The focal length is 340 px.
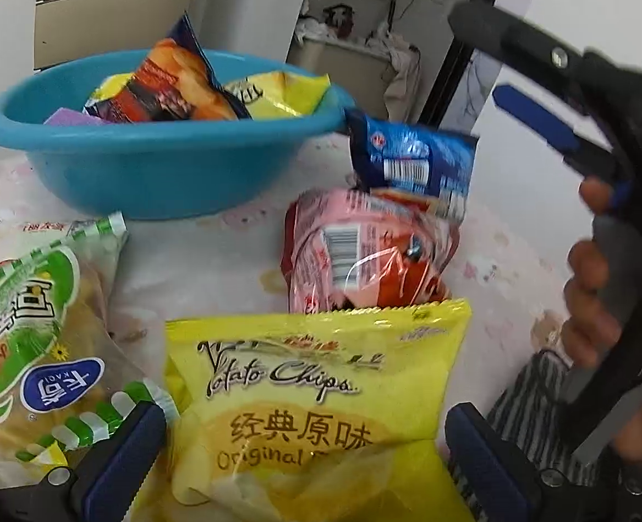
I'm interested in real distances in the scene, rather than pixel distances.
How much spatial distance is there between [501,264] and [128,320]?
1.270 feet

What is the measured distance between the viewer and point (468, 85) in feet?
5.579

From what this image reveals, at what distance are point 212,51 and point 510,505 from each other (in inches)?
20.25

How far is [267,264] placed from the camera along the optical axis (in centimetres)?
24.5

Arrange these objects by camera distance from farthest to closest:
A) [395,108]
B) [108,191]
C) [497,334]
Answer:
1. [395,108]
2. [497,334]
3. [108,191]

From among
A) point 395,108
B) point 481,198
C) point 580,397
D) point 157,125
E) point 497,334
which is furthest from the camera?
point 395,108

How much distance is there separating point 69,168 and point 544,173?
0.683m

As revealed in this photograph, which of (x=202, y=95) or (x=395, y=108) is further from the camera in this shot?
(x=395, y=108)

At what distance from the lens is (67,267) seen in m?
0.136

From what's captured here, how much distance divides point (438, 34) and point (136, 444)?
7.548 ft

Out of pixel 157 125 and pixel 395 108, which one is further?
pixel 395 108

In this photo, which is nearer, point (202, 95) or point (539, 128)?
point (539, 128)

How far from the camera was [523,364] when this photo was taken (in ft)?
0.831

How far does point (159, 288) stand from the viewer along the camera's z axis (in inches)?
7.90

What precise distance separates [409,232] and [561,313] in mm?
334

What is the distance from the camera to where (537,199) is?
0.541m

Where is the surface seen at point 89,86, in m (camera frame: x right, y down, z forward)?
(-0.271, -0.223, 0.298)

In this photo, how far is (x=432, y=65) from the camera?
1.775m

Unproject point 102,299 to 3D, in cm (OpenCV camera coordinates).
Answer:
(-11.6, 1.7, 15.1)

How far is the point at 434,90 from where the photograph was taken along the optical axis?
183.8 centimetres

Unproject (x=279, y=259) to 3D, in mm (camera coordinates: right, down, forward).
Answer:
(-31, -1, 252)

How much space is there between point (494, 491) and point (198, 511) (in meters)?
0.091

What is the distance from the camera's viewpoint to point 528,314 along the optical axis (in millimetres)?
315
